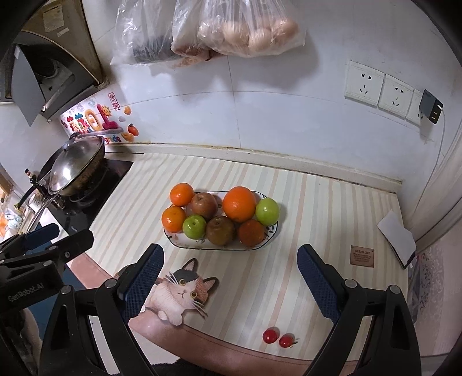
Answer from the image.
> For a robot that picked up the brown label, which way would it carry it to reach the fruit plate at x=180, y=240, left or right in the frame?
Left
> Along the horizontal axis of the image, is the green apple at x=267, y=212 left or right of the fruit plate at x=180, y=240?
Right
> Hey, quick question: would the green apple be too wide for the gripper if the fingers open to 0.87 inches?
Yes
